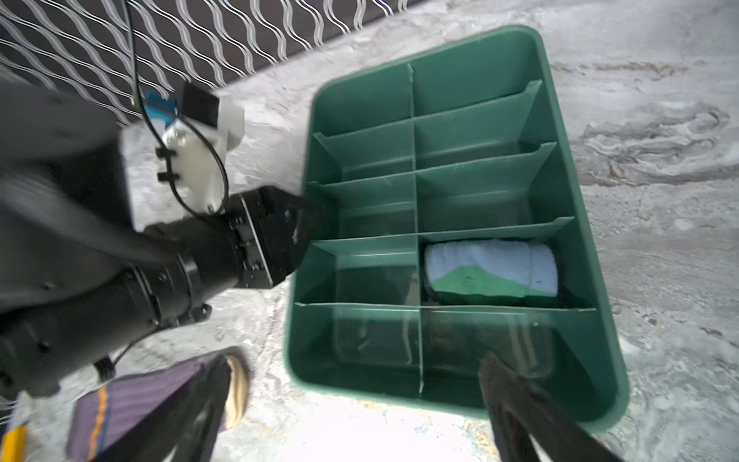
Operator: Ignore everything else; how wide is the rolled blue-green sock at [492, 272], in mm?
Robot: Roughly 44 mm.
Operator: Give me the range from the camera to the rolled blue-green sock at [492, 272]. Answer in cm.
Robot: Roughly 20.4 cm.
